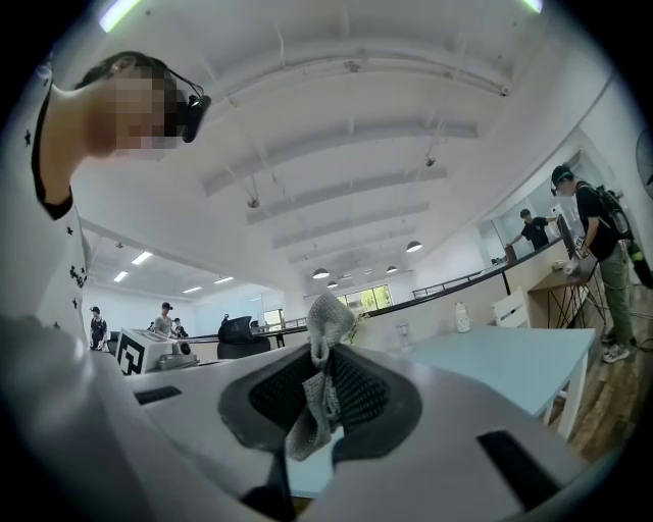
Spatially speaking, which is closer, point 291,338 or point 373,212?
point 291,338

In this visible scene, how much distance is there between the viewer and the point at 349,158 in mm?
2662

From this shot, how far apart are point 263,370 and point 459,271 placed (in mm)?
5708

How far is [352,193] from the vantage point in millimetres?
3472

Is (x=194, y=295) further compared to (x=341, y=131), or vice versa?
(x=194, y=295)

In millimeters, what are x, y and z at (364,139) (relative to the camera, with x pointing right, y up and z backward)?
(653, 2127, -2102)

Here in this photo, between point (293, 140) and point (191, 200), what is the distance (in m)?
2.10

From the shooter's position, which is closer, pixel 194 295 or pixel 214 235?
pixel 214 235

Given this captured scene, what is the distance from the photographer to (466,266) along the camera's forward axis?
11.754 feet

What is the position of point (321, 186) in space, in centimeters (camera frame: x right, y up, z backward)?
(-8.6, 184.6, -329.9)

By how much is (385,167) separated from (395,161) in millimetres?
267

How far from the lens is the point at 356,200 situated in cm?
396.5

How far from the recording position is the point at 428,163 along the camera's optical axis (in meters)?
2.01

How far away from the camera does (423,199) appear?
4.35 m

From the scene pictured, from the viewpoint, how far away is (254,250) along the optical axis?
157.63 inches

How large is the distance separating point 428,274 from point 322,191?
5187 mm

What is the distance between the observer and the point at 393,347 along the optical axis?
853 mm
